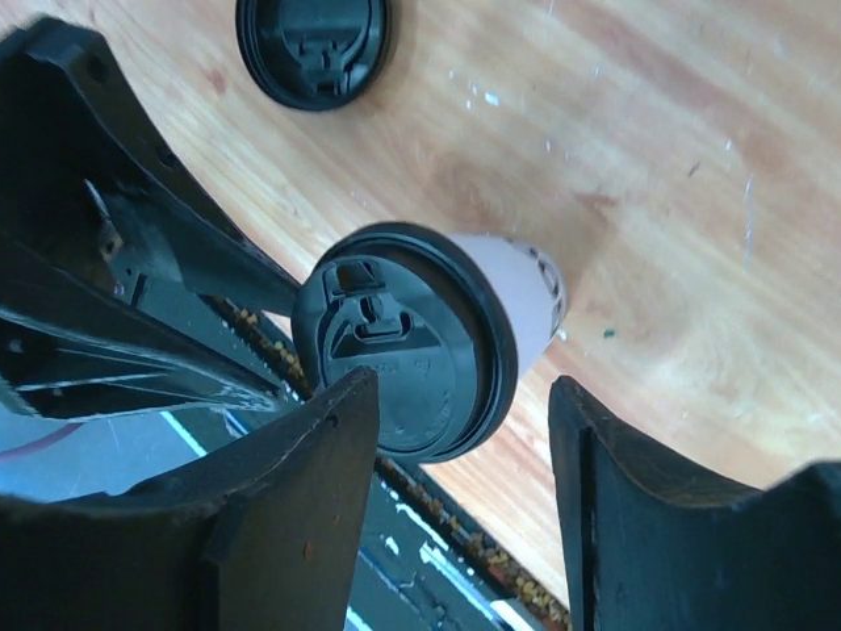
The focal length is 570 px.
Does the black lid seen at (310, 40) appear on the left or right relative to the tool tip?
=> left
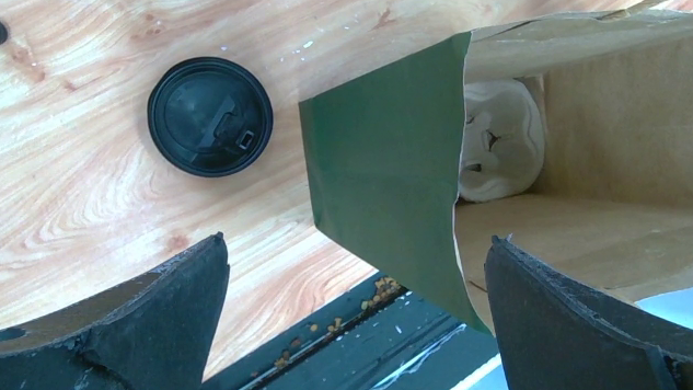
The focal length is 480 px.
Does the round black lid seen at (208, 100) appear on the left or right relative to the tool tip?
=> left
